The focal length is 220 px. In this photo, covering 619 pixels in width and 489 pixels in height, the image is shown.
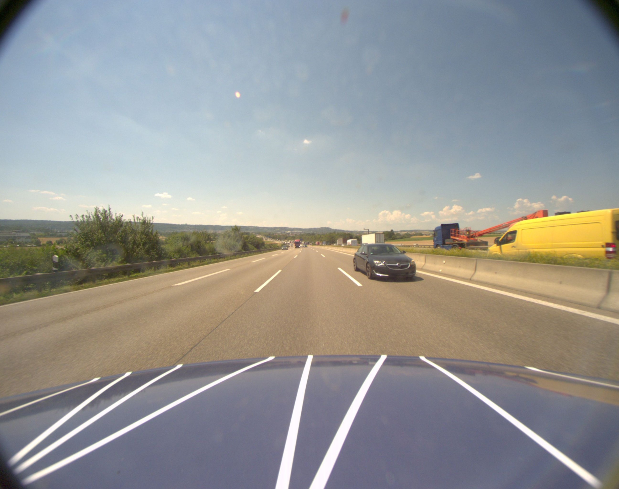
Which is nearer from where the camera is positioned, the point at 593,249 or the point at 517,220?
the point at 593,249

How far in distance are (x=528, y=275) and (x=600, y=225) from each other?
522 cm

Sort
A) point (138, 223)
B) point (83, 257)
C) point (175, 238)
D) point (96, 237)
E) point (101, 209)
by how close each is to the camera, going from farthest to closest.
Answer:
point (175, 238)
point (138, 223)
point (101, 209)
point (96, 237)
point (83, 257)

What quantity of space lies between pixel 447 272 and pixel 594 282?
4.86m

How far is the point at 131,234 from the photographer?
57.8ft

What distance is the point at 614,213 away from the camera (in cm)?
765

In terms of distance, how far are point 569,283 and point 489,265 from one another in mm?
2301

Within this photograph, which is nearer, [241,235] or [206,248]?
[206,248]

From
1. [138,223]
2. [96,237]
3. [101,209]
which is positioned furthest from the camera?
[138,223]

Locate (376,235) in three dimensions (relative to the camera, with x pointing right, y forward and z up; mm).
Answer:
(17537, 57926, 3042)

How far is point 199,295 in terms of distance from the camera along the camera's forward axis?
7586 millimetres

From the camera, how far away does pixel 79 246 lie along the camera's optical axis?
1491cm

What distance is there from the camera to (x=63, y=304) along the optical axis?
693 centimetres

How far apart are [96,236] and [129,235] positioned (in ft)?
10.4

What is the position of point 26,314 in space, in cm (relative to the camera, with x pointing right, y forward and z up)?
(-788, 602, -187)

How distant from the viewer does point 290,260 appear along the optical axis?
22.3 meters

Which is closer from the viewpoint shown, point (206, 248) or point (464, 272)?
point (464, 272)

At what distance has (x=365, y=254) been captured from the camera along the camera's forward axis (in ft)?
41.2

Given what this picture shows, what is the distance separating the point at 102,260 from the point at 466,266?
2028 cm

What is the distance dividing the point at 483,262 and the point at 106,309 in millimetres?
12563

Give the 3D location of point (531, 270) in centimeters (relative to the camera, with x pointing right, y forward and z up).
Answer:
(607, 598, -64)

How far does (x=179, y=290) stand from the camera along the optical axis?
861 cm

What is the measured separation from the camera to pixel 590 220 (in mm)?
8256
